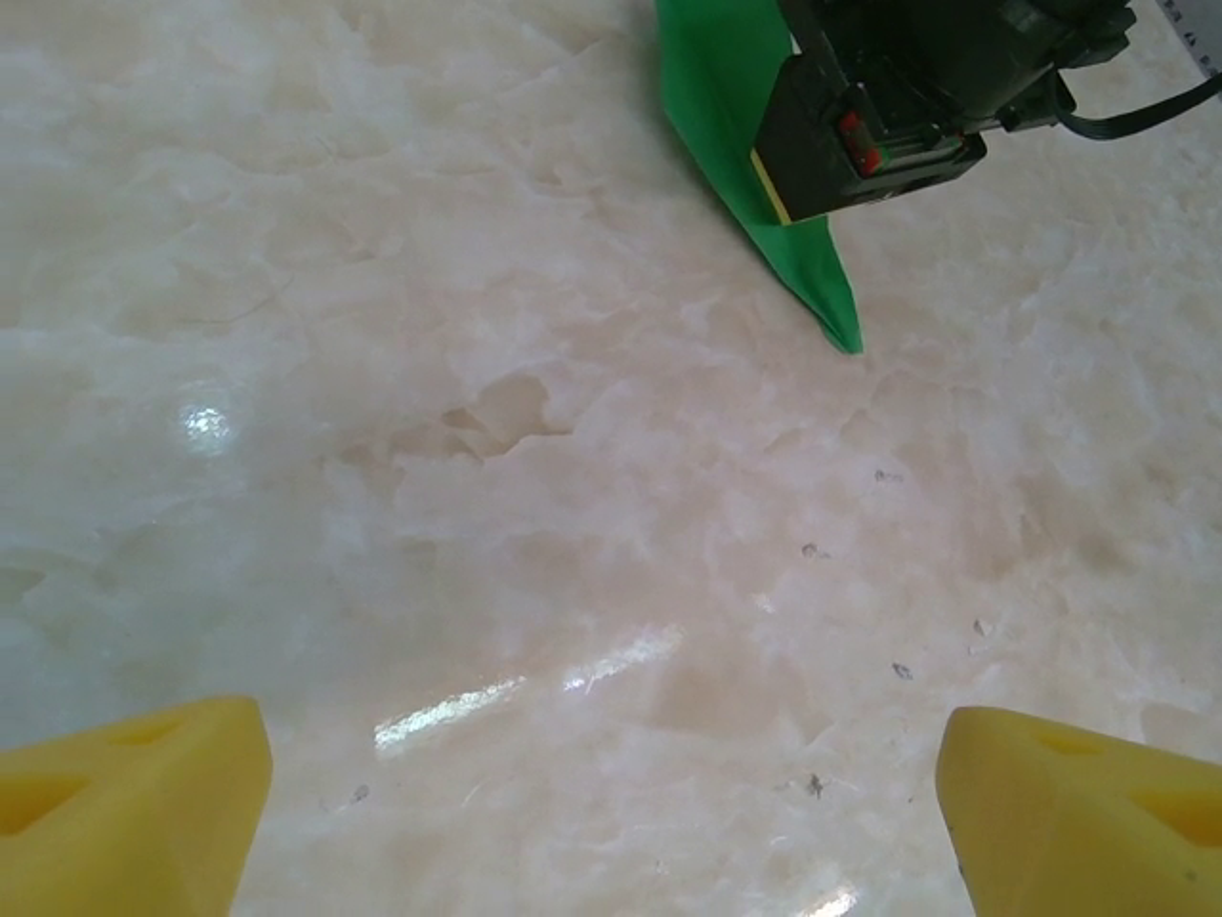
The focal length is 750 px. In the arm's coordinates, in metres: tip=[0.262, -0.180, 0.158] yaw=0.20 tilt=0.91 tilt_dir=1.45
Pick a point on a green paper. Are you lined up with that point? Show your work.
Green paper: pixel (722, 46)
Going straight down, the gripper lands at: (416, 756)
Offset right in the image ≈ 0.090 m
Offset up in the image ≈ 0.276 m
Image right, in the arm's axes = (cos(yaw), sin(yaw)) = (cos(0.20), sin(0.20)) = (0.980, 0.199)
Image up, in the arm's axes = (-sin(yaw), cos(yaw)) = (-0.199, 0.980)
Move = offset right · image right + offset up · image up = 0.090 · (0.980, 0.199) + 0.276 · (-0.199, 0.980) = (0.033, 0.288) m
New position = tip + move = (0.262, -0.180) + (0.033, 0.288) = (0.295, 0.108) m
Length of the move = √(0.033² + 0.288²) = 0.290 m
Lined up (within 0.02 m)? 0.290 ≥ 0.02, so no
